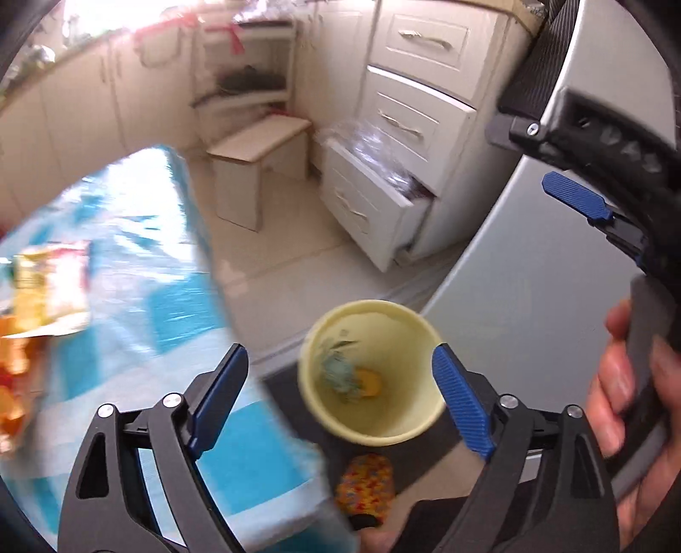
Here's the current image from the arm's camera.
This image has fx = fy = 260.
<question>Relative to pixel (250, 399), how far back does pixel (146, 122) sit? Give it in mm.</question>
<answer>Around 619mm</answer>
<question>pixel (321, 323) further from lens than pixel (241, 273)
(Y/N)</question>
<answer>N</answer>
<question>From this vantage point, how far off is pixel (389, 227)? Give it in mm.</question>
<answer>Around 574mm</answer>
